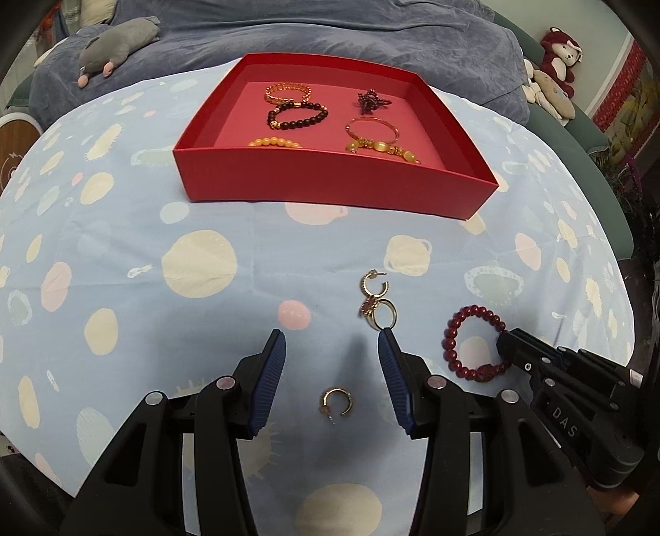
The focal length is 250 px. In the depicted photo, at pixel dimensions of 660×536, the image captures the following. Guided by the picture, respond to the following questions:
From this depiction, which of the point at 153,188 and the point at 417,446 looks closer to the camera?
the point at 417,446

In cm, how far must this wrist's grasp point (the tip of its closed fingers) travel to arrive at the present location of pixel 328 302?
2.7

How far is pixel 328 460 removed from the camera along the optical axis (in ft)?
0.361

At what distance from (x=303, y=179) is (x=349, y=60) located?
0.801 feet

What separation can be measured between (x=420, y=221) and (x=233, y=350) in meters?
0.166

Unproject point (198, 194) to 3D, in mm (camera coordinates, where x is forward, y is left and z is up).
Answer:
(163, 97, 54)

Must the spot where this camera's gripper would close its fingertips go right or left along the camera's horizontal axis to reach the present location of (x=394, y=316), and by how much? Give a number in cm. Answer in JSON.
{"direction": "right", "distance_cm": 4.1}

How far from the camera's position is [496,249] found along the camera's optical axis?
0.652 ft

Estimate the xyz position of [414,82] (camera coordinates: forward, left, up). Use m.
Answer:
(0.277, -0.120, 0.265)

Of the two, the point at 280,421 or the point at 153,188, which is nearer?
the point at 280,421

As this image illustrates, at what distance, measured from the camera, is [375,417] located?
0.125 m

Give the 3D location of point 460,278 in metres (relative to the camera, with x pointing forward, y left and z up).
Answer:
(0.177, -0.100, -0.008)

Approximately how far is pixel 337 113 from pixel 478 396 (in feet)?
0.966

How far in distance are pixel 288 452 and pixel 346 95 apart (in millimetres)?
373

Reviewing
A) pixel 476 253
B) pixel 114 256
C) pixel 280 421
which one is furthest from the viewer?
pixel 476 253

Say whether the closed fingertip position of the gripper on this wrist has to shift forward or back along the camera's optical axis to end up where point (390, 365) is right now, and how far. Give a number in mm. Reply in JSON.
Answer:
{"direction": "back", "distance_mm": 32}

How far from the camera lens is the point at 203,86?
0.264m

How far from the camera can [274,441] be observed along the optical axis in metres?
0.111

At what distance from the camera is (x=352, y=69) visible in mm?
269

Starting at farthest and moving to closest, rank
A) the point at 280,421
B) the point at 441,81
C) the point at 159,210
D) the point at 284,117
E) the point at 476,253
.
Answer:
1. the point at 441,81
2. the point at 284,117
3. the point at 476,253
4. the point at 159,210
5. the point at 280,421

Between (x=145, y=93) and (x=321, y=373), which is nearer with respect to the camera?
(x=321, y=373)

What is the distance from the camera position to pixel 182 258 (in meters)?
0.149

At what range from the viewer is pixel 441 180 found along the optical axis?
6.41 inches

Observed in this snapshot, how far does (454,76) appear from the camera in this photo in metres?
0.677

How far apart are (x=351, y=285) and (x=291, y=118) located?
0.196 meters

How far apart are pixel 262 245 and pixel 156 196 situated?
0.108 meters

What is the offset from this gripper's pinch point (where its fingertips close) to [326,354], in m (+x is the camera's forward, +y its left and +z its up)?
(0.008, 0.002, -0.015)
